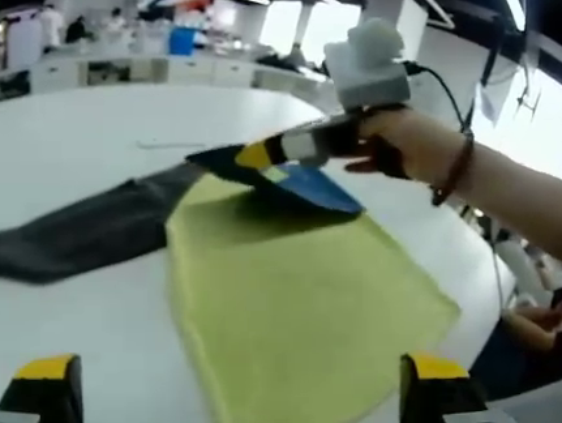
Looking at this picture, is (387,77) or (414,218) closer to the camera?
(387,77)

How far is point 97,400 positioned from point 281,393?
0.14 m

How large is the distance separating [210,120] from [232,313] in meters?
0.54

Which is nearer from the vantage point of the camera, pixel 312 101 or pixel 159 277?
pixel 159 277

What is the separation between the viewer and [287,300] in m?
0.27

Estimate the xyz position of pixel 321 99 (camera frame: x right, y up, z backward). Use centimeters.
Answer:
(42.8, 111.2, -260.7)

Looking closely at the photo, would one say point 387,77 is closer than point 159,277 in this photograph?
Yes

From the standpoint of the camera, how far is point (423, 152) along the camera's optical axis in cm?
20.2

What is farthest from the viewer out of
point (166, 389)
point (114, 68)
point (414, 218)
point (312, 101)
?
point (114, 68)

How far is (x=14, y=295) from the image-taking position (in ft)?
0.53

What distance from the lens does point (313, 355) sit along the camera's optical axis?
225 millimetres

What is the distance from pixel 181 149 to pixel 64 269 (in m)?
0.33

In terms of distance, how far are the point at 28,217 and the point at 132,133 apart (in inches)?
11.78

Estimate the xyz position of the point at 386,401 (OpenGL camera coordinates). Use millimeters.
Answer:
(107, -170, -202)

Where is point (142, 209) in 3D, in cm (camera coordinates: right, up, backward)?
(-16.9, 0.5, -31.2)

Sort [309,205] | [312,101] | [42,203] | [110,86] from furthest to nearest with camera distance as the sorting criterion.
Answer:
1. [312,101]
2. [110,86]
3. [309,205]
4. [42,203]

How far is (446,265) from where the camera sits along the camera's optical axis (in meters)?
0.43

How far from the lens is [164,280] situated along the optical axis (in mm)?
244

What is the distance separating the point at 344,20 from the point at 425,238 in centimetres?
542.4

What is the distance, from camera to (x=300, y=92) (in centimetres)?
284.3

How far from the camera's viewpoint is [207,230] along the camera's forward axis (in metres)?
0.32

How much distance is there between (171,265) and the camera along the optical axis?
26.0cm

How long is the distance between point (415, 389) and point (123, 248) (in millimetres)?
280
